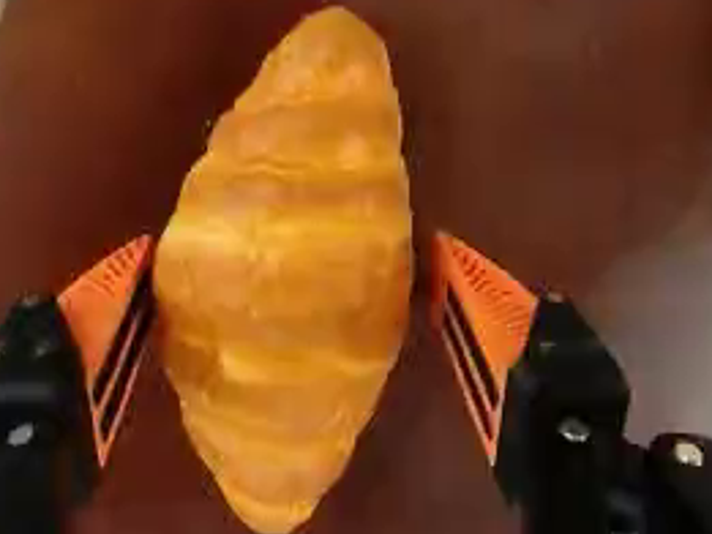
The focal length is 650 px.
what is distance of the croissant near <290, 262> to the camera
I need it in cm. 15.3 cm
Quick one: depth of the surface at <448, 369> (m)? 0.212 m
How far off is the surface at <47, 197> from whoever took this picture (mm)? 187 mm
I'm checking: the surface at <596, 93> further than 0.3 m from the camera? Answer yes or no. no
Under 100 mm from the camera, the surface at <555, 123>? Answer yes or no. no
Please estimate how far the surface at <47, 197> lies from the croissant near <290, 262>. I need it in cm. 8.7 cm
